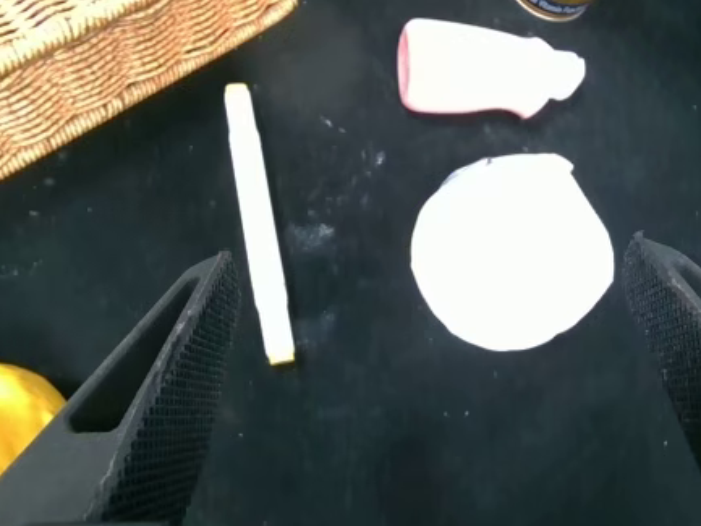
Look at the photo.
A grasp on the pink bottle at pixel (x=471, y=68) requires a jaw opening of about 4.9 cm.
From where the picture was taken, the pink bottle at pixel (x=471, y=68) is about 30.1 cm away.
